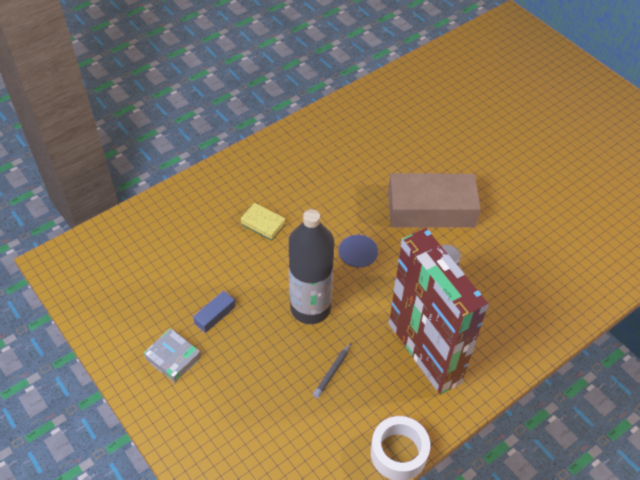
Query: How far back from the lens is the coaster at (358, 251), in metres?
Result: about 1.81 metres
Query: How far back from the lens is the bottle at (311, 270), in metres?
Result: about 1.54 metres
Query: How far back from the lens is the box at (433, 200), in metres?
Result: about 1.82 metres
